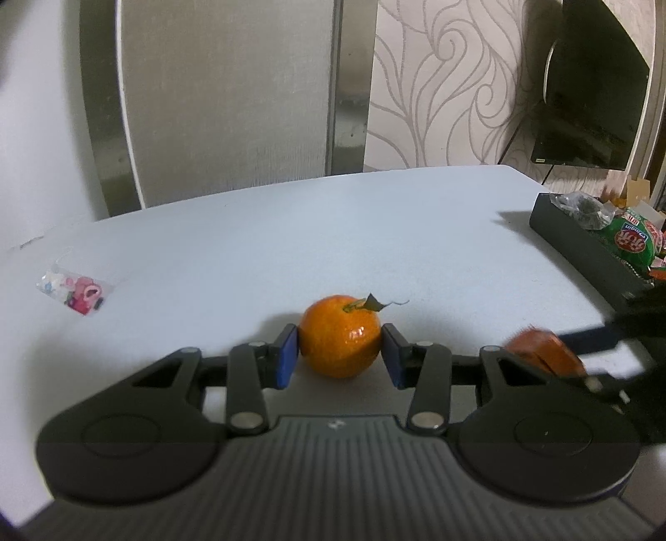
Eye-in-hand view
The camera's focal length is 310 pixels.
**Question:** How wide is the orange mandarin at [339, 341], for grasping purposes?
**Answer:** around 3.8 cm

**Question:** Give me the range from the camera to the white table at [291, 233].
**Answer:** around 27.3 cm

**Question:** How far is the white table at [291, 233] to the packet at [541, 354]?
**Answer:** around 21.7 cm

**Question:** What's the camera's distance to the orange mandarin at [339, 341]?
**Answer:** around 13.3 cm

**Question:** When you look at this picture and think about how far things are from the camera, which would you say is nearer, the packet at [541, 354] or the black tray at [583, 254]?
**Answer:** the packet

